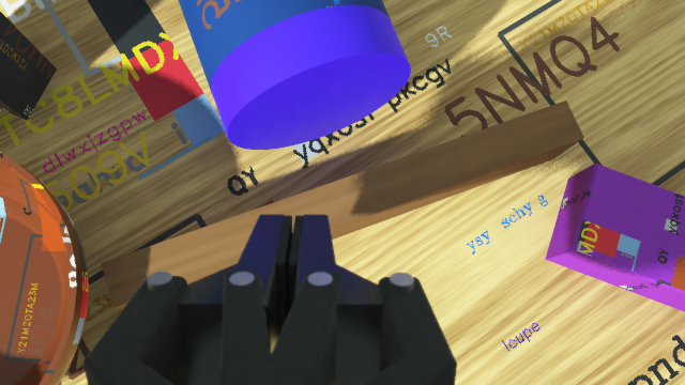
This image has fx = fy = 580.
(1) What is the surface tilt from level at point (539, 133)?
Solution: 0 degrees
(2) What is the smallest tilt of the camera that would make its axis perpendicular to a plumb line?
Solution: 76 degrees
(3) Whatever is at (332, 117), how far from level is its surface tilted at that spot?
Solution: 90 degrees
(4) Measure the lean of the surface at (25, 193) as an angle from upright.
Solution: 34 degrees
